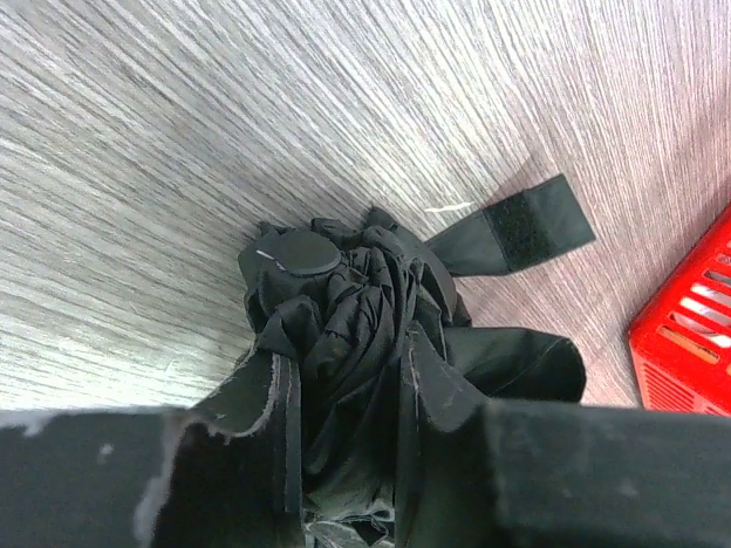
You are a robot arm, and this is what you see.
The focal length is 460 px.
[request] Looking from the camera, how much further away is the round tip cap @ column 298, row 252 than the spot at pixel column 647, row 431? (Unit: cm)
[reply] 9.1 cm.
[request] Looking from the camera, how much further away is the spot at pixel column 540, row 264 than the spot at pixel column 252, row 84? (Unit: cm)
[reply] 10.7 cm.
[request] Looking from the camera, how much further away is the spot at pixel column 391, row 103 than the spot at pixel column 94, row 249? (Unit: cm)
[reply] 3.1 cm.
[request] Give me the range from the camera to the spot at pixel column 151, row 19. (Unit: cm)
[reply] 9.7 cm.
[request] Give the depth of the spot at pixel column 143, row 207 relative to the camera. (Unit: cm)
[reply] 11.3 cm.
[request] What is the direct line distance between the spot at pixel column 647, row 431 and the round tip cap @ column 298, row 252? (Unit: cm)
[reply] 10.0 cm.
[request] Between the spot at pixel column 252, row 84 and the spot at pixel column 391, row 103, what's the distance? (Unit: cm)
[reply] 4.6 cm.
